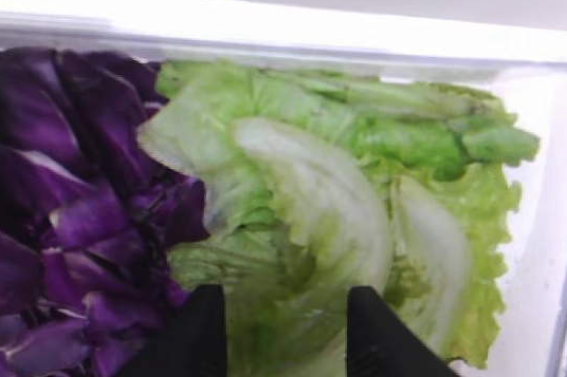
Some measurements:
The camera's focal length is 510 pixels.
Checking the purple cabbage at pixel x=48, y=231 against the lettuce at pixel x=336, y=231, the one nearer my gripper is the lettuce.
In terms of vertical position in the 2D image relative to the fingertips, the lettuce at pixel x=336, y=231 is further up.
